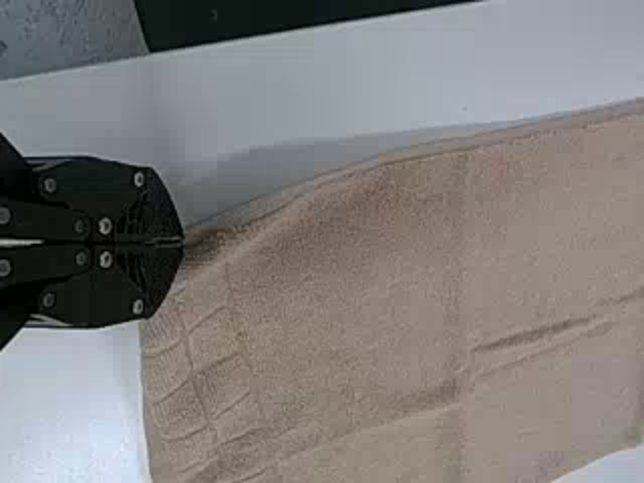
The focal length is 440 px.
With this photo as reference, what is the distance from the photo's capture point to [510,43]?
0.794 ft

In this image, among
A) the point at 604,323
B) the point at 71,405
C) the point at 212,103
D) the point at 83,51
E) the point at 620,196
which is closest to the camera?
the point at 212,103

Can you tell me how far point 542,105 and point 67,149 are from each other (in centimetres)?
25.8

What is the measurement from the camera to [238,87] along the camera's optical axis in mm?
204

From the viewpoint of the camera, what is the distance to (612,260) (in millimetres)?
319

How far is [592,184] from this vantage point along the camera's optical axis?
28.4 cm

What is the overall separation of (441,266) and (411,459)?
16.0cm

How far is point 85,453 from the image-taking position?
0.784ft

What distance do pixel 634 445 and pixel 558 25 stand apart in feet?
1.359

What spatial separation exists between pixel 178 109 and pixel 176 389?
149 mm

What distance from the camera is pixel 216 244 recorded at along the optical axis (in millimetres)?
219

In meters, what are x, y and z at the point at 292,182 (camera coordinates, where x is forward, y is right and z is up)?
(0.223, -0.015, 0.030)

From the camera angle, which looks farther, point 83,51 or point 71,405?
point 83,51

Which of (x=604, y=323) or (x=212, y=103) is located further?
(x=604, y=323)

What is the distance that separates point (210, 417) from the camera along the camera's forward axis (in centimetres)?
25.6

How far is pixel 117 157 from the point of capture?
19.6 cm

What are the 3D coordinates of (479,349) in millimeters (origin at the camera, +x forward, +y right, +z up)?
(308, 112, -76)

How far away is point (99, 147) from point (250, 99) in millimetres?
71

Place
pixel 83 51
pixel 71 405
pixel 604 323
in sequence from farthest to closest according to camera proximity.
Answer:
pixel 83 51, pixel 604 323, pixel 71 405

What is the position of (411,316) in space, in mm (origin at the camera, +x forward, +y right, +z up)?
(273, 56, -47)

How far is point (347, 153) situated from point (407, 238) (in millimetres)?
61

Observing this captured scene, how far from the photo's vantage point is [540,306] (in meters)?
0.313

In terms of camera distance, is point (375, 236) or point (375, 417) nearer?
point (375, 236)
